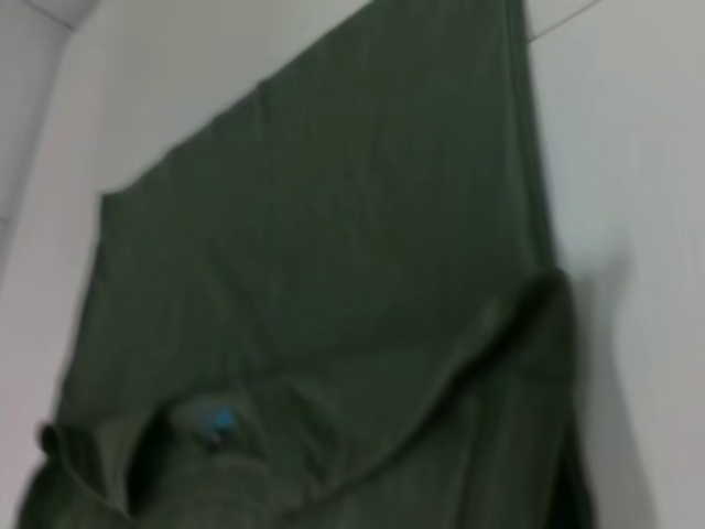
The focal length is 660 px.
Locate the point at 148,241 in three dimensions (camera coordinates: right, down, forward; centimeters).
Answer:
(-19.8, -2.4, 63.1)

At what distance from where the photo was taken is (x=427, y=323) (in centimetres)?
35.3

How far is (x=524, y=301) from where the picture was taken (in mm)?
310

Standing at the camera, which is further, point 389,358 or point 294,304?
point 294,304

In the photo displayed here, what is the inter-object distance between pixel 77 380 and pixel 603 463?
511 mm

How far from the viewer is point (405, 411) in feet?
1.13

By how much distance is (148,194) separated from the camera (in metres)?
0.67

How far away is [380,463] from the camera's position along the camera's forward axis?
345 mm

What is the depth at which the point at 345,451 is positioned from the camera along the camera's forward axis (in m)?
0.36

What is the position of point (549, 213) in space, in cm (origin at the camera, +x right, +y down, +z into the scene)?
(9.2, -2.6, 32.4)

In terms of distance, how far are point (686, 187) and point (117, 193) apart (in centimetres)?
59.8

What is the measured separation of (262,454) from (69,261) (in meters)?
0.46

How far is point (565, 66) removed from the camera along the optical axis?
13.75 inches

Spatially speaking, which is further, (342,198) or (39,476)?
(39,476)

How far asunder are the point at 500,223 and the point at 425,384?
0.296 feet

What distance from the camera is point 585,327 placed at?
0.29 metres

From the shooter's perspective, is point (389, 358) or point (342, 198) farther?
point (342, 198)

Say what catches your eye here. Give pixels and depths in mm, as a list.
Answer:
- shirt (332, 287): 419 mm
